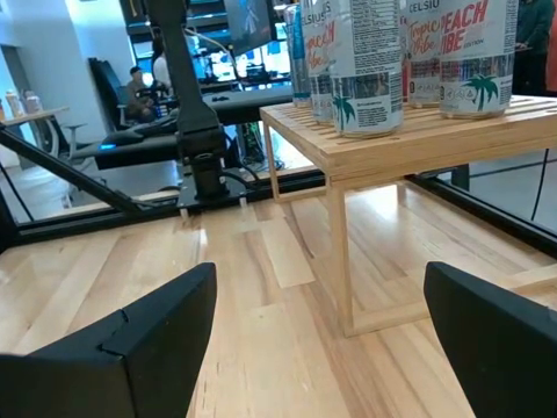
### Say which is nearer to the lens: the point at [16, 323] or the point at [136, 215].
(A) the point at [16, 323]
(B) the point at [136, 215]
A

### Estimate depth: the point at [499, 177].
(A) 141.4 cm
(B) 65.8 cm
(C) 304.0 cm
C

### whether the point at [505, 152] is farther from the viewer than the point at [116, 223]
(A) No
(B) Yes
A

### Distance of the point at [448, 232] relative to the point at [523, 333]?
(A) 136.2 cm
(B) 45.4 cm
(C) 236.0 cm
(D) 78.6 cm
B

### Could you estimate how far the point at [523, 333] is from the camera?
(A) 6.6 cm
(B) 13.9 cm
A

